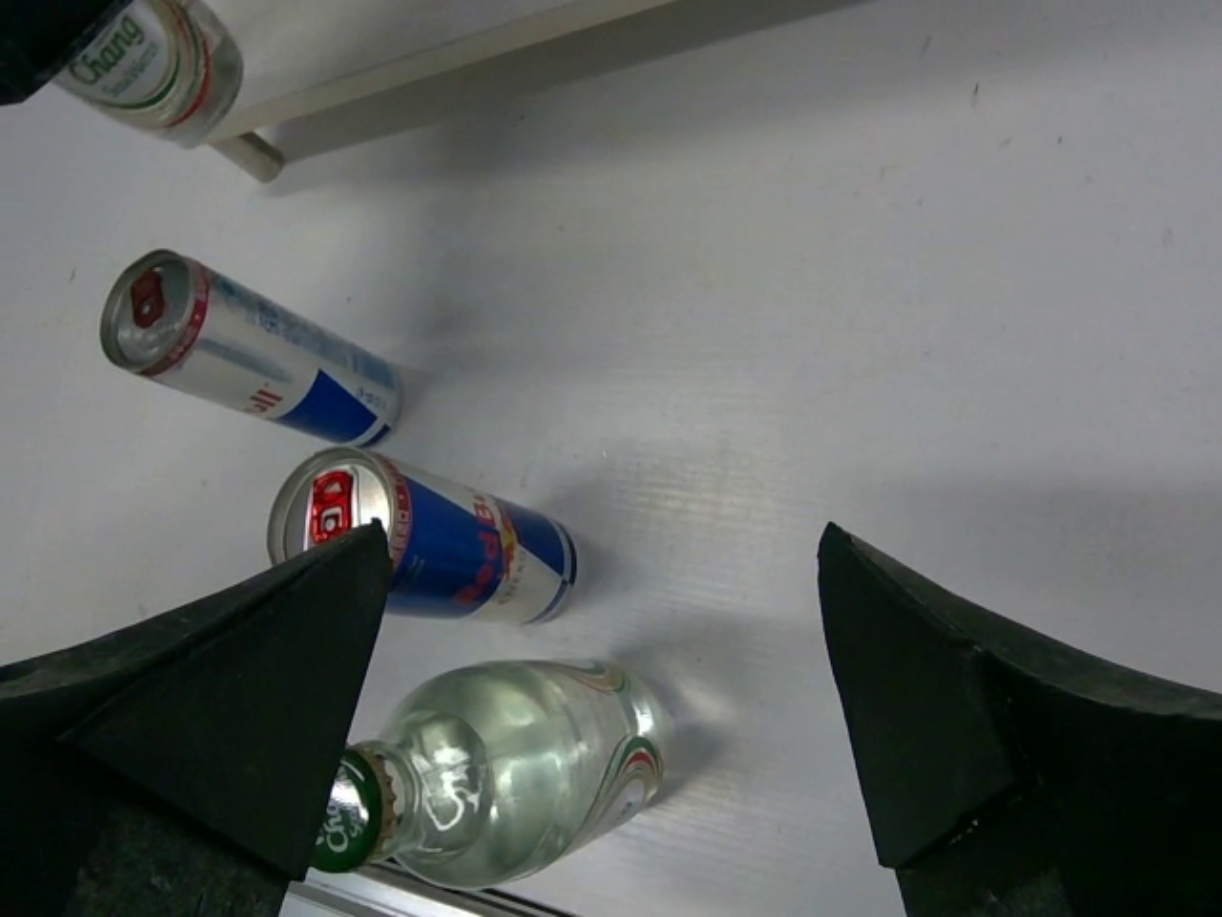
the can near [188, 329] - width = 4.9 cm
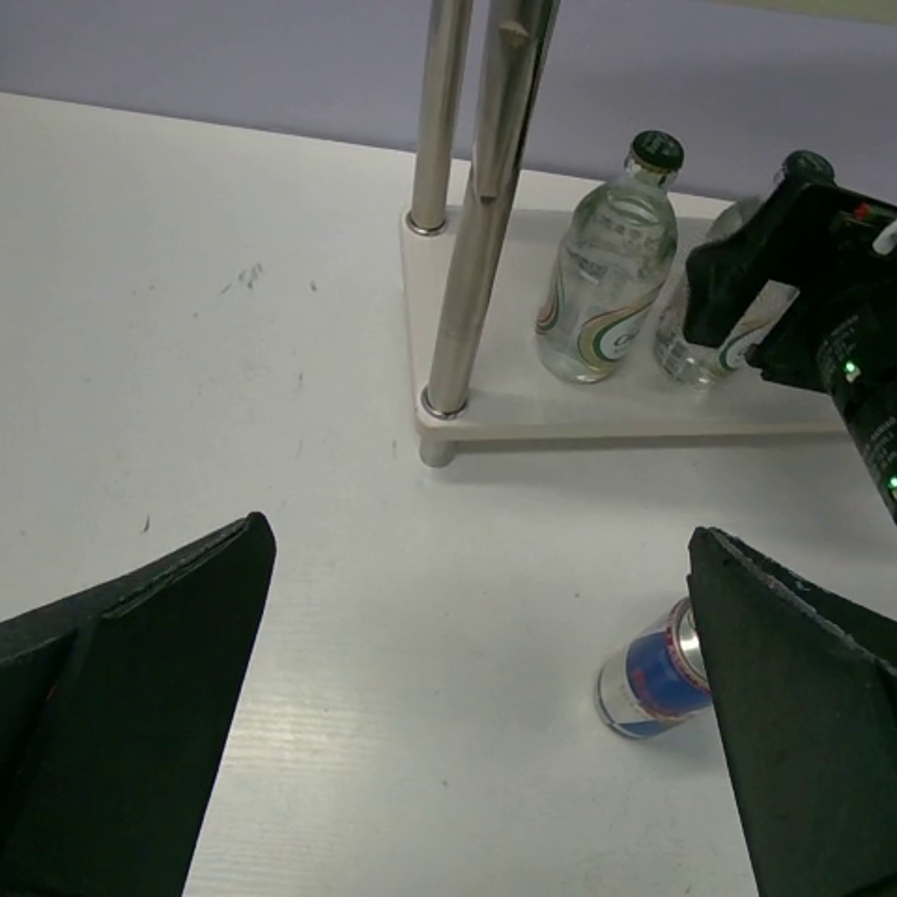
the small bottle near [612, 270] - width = 6.3 cm
